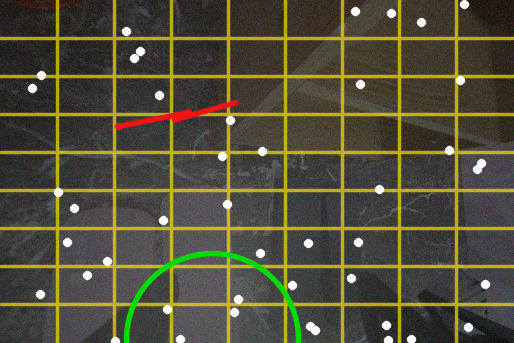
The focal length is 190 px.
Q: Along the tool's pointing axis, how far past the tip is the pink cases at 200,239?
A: 10.1 cm
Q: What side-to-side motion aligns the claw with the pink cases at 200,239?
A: 7.5 cm left
